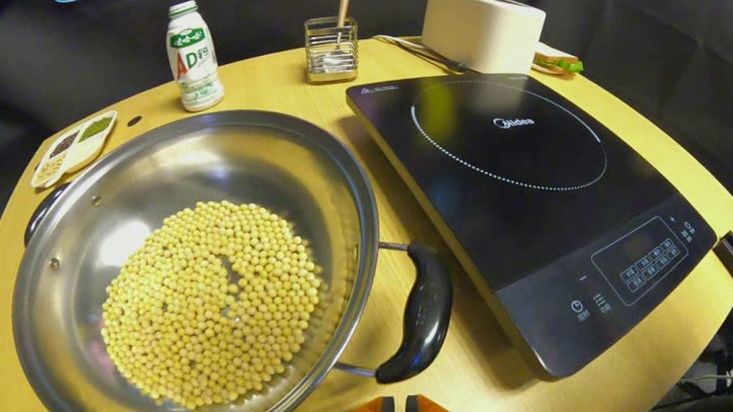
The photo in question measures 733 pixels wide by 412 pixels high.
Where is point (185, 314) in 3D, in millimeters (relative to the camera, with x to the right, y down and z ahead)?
(-130, 81, 198)

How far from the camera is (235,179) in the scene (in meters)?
0.274

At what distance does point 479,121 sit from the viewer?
11.56 inches

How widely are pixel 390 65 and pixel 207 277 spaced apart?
0.512 metres

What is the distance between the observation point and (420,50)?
2.054 ft

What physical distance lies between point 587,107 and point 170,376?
69.4 centimetres

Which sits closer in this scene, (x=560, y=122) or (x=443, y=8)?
(x=560, y=122)

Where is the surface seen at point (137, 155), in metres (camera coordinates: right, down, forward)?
(-0.211, -0.060, 0.249)

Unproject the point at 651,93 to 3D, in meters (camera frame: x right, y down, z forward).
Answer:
(0.856, -0.449, 0.688)

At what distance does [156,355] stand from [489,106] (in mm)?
387

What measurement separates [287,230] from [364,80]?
35.8 cm

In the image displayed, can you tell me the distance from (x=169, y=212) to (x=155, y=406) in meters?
0.185

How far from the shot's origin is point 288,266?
22.5 centimetres

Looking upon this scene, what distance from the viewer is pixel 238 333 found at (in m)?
0.189

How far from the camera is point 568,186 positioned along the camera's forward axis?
0.228m

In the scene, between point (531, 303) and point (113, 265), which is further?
point (113, 265)

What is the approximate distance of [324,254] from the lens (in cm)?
22.2

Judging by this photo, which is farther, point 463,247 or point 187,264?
point 187,264

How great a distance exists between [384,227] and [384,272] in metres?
0.046

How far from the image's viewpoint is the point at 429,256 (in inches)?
6.36

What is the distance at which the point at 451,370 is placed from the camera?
182 mm

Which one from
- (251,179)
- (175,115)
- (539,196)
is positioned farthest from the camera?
(175,115)

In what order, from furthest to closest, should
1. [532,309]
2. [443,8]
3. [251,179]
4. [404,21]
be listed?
[404,21] > [443,8] > [251,179] > [532,309]
